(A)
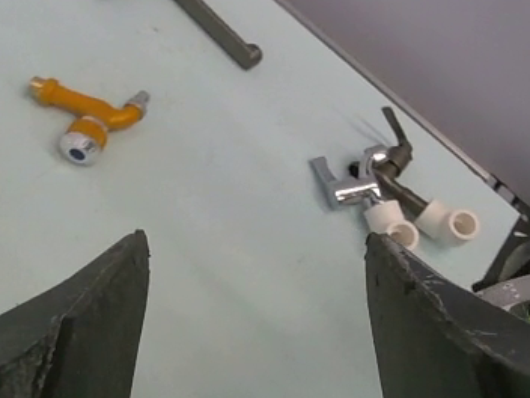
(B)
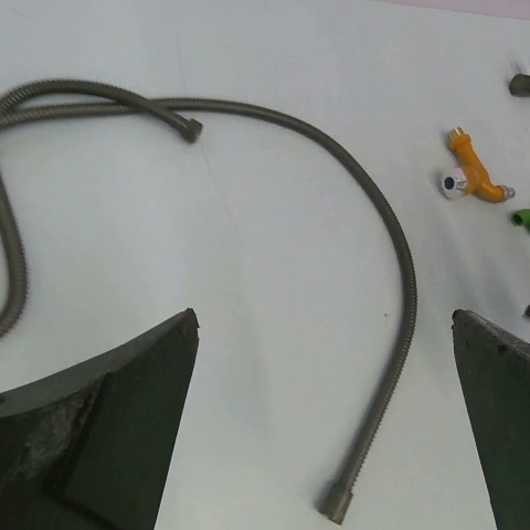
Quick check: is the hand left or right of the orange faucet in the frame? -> left
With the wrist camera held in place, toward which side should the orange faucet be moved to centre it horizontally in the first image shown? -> right
